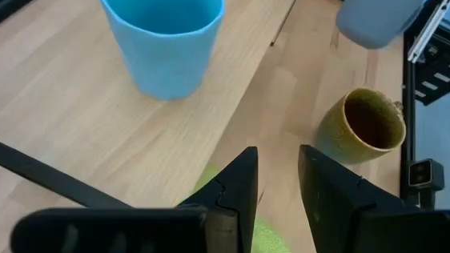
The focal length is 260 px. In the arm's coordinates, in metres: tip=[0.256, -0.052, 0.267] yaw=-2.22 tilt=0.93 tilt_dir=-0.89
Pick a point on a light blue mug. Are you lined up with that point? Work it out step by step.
Light blue mug: at (163, 2)
Going straight down, the gripper lands at: (214, 215)
Error right in the image ≈ -0.071 m
Error up in the image ≈ 0.168 m
Image right, in the arm's axes = (cos(yaw), sin(yaw)) = (cos(-2.22), sin(-2.22)) = (-0.605, -0.797)
Image up, in the arm's axes = (-sin(yaw), cos(yaw)) = (0.797, -0.605)
Move = error right × image right + error up × image up = -0.071 × (-0.605, -0.797) + 0.168 × (0.797, -0.605) = (0.177, -0.045) m
Target = tip + move = (0.256, -0.052) + (0.177, -0.045) = (0.433, -0.097) m
Distance to move = √(0.177² + (-0.045)²) = 0.183 m
Lined up (within 0.02 m)? 0.183 ≥ 0.02, so no
